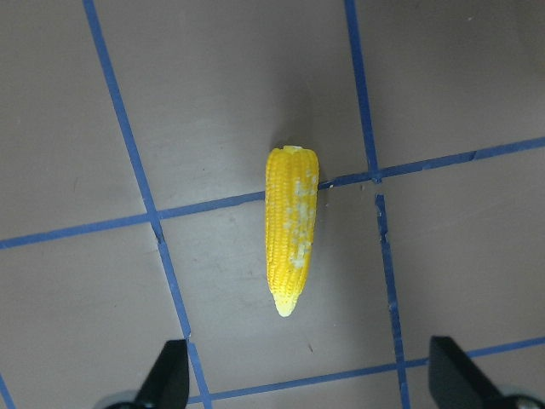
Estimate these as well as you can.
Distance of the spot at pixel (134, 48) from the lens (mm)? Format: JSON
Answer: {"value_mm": 373}
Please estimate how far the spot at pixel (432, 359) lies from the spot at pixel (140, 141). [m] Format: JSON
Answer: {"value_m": 0.341}
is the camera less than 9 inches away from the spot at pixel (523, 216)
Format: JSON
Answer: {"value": false}
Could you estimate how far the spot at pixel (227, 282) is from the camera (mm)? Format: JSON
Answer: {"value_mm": 443}
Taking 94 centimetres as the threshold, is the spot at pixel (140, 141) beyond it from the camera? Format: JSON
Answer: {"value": false}
